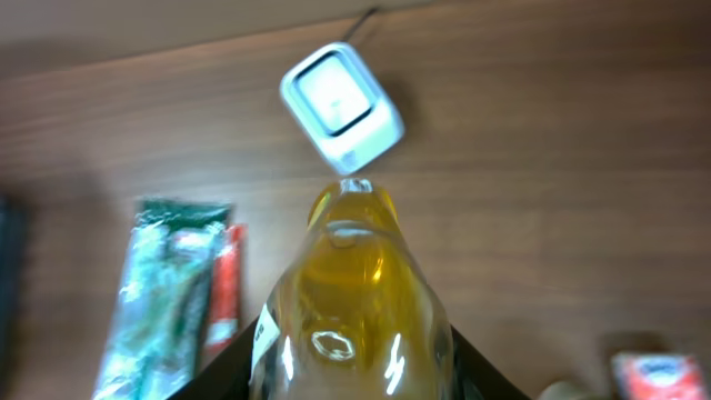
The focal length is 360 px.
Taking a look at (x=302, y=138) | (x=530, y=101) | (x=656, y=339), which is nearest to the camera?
(x=656, y=339)

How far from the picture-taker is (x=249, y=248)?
47.1 cm

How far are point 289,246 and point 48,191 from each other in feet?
1.42

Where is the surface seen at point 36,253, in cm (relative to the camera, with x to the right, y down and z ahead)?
(-48.9, 8.5, 55.2)

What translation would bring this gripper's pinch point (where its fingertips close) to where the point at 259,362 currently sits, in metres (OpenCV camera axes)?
(-0.019, -0.001, -0.022)

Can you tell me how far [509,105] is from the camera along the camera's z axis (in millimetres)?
433

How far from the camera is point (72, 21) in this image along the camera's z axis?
1.711 feet

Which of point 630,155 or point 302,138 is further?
point 302,138

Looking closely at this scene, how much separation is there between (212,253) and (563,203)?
1.401ft

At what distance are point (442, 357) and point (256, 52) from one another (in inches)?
21.65

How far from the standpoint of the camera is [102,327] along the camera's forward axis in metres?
0.50

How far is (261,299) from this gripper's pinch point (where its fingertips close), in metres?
0.39

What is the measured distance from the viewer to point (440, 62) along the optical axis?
46.5cm

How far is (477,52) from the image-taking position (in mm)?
456

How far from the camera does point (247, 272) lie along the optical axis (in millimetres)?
464

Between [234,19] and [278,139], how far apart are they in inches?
7.69

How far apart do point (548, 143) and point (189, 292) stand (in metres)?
0.47

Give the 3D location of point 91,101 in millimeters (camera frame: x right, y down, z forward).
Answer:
(-433, -162, 594)

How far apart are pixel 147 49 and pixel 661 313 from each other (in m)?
0.77

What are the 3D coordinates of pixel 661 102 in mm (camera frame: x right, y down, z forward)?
(342, -106, 394)

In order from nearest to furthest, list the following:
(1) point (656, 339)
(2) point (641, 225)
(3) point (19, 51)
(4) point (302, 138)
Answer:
(1) point (656, 339), (2) point (641, 225), (4) point (302, 138), (3) point (19, 51)

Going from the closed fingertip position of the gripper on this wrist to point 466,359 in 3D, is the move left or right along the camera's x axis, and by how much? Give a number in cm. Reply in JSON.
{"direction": "right", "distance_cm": 2.2}

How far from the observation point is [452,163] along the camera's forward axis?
0.43 metres

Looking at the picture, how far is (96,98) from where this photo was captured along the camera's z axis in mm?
593

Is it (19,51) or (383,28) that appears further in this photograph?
(19,51)

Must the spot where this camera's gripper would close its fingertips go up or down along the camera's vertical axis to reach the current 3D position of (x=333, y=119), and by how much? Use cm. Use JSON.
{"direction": "up", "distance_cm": 12.4}
